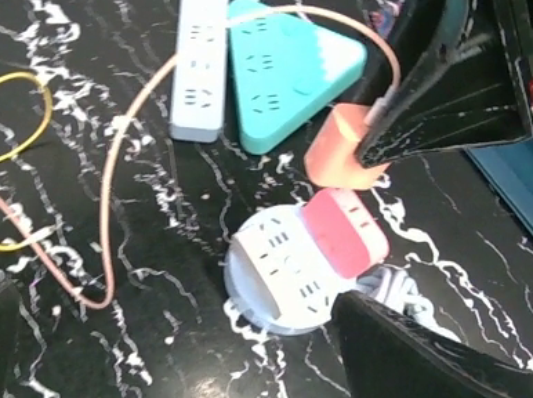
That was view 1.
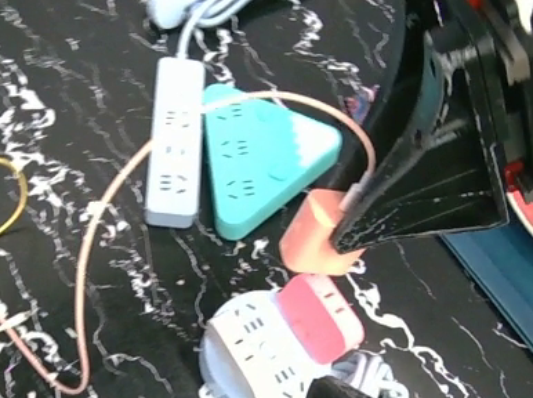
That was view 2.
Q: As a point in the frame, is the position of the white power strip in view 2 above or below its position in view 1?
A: below
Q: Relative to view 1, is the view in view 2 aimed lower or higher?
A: higher
